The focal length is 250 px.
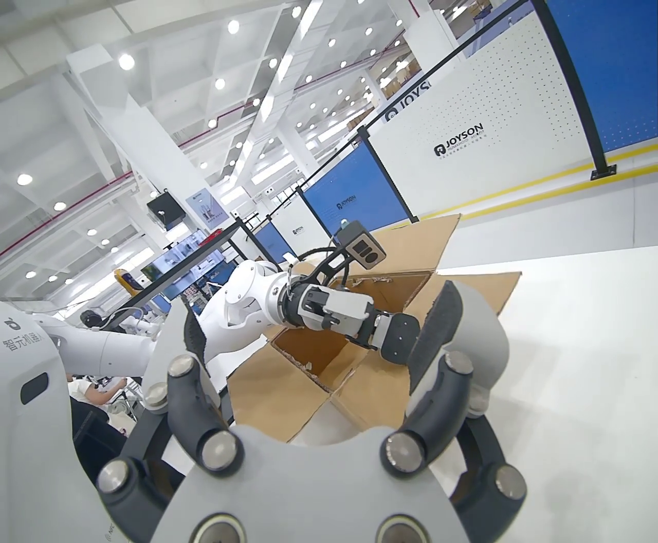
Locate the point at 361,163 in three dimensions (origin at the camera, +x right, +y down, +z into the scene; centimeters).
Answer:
(39.6, -113.3, 268.5)

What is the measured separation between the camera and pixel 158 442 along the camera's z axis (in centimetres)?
7.6

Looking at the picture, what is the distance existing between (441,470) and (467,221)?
2.23 m

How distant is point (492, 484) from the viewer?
0.210 feet

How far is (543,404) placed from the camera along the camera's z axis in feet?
0.97

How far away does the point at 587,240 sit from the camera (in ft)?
3.94

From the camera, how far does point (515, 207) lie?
1.86m

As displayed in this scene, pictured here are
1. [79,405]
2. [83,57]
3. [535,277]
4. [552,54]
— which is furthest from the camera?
[83,57]

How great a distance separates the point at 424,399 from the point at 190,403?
69 mm

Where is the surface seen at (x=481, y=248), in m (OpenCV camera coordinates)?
(1.092, -0.145, 1.713)

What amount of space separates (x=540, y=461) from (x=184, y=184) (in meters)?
4.61

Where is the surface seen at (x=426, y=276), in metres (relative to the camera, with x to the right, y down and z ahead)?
(0.164, 0.012, 0.404)

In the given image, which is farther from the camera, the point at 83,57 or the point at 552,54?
the point at 83,57

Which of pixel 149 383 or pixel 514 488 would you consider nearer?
pixel 514 488

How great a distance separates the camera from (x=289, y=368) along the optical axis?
0.42m

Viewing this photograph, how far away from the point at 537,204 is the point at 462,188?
66.3 centimetres

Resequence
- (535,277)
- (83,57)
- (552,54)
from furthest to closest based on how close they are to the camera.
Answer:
1. (83,57)
2. (552,54)
3. (535,277)

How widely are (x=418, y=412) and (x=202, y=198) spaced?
450.7 centimetres

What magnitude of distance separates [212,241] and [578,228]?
1905 millimetres

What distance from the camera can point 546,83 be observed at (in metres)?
1.41

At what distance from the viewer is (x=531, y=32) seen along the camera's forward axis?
129.4 cm

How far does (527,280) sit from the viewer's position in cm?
45.5

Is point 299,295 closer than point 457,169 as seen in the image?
Yes
